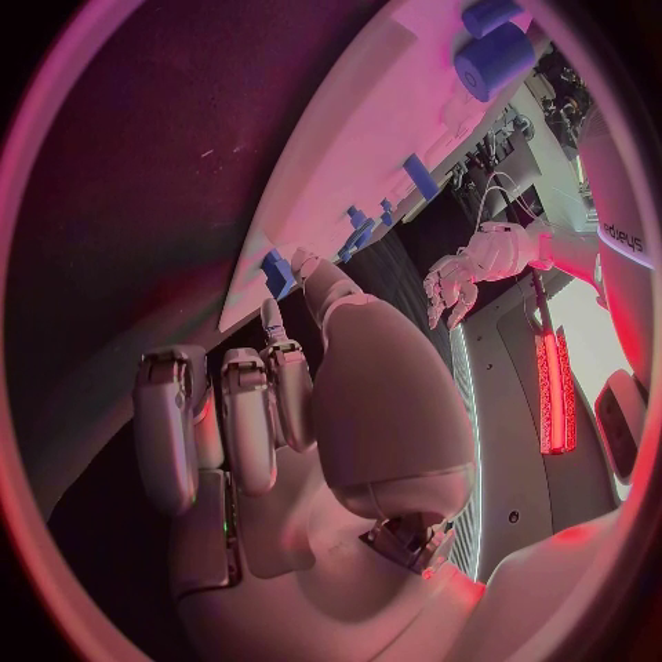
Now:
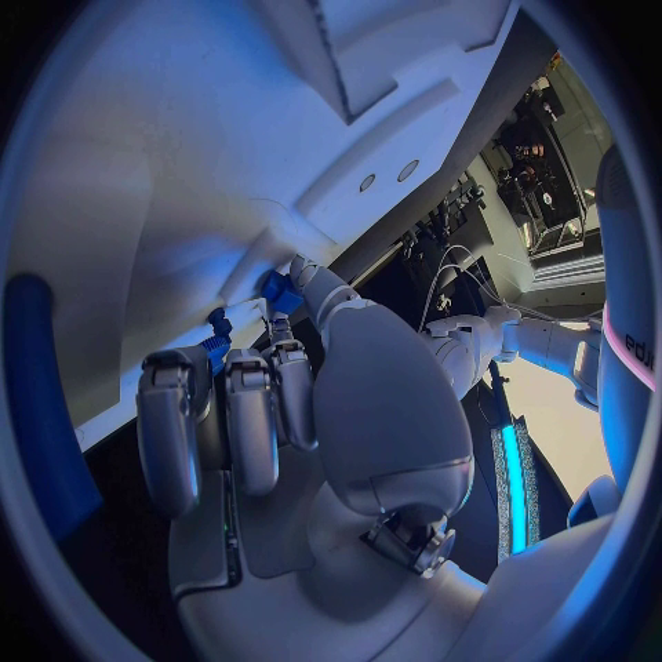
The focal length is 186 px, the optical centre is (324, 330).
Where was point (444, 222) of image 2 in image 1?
[490, 153]
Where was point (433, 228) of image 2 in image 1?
[481, 157]
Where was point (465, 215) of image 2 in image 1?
[512, 145]
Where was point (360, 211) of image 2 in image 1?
[440, 155]
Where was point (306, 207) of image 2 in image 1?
[427, 155]
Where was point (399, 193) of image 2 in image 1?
[457, 143]
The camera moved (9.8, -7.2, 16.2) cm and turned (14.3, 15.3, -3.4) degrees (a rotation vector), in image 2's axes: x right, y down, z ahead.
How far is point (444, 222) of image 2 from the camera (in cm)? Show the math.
In image 1: (490, 153)
Lens distortion: too large to triangulate
Depth ~ 60.5 cm
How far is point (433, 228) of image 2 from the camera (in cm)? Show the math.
In image 1: (481, 157)
Lens distortion: too large to triangulate
Depth ~ 67.3 cm
